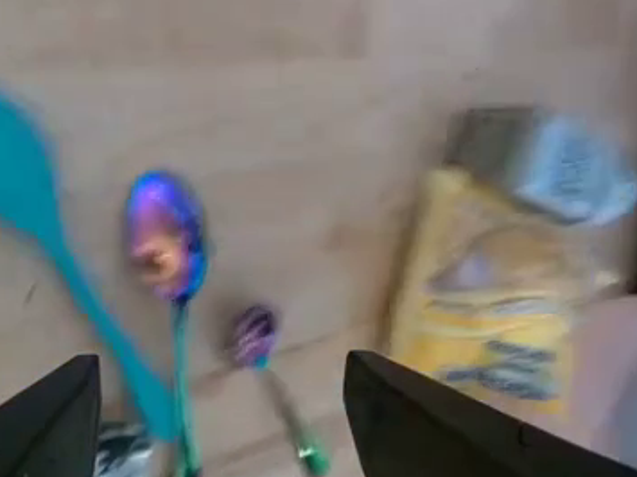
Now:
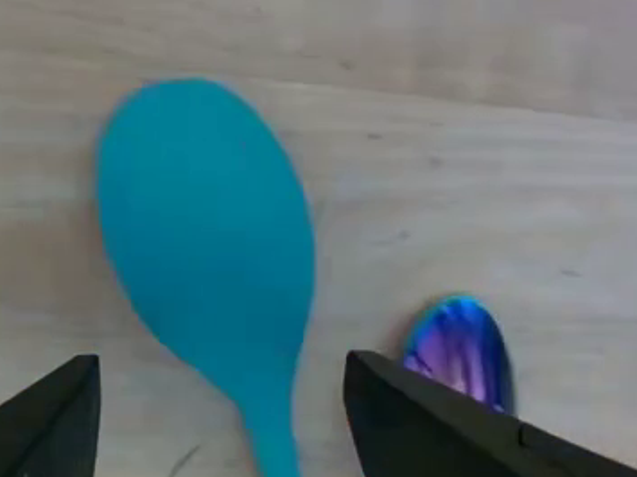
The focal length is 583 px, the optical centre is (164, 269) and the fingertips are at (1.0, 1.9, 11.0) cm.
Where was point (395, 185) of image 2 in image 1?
[96, 115]
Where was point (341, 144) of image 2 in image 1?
[61, 101]
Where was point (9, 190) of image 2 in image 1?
out of view
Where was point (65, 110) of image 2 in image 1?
out of view
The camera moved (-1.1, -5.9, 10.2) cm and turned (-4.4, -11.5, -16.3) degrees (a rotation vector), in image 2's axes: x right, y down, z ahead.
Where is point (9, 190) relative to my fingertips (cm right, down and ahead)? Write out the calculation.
In image 1: out of view, so can't triangulate
Depth by eye ≈ 10.3 cm
Right of the camera = (x - centre x) · depth / focal length = (9 - 164) · 10.3 / 583 = -2.7 cm
Down from the camera = (y - centre y) · depth / focal length = (190 - 269) · 10.3 / 583 = -1.4 cm
Offset = (right, down, depth) - fingertips = (-2.7, -1.4, 10.3) - (1.0, 1.9, 11.0) = (-3.7, -3.3, -0.7) cm
Between the fingers? no
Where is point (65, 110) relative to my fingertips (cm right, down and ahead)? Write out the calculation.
In image 1: out of view, so can't triangulate
Depth by eye ≈ 9.9 cm
Right of the camera = (x - centre x) · depth / focal length = (65 - 164) · 9.9 / 583 = -1.7 cm
Down from the camera = (y - centre y) · depth / focal length = (110 - 269) · 9.9 / 583 = -2.7 cm
Offset = (right, down, depth) - fingertips = (-1.7, -2.7, 9.9) - (1.0, 1.9, 11.0) = (-2.7, -4.6, -1.1) cm
Between the fingers? no
